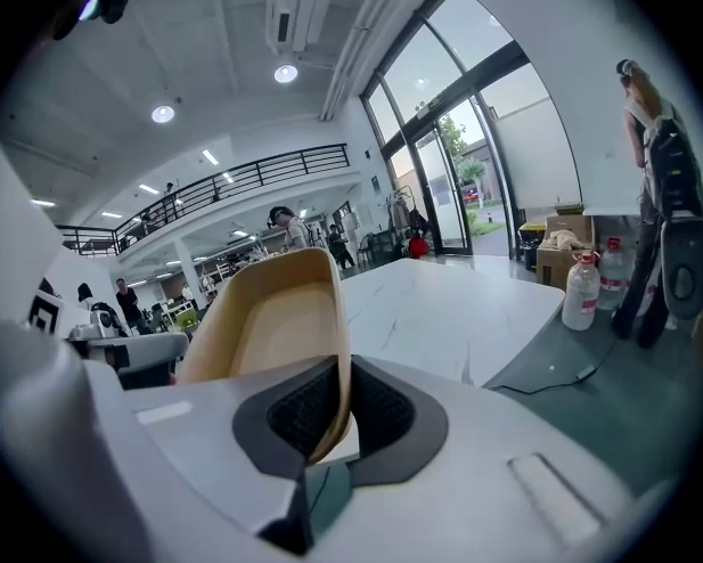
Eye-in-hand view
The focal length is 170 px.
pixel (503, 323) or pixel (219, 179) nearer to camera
Pixel (503, 323).
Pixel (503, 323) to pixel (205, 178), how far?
606 cm.
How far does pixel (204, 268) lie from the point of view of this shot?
433 cm.
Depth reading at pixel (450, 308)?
34 cm.
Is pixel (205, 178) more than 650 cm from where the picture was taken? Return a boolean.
False
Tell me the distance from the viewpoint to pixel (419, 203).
328 cm.
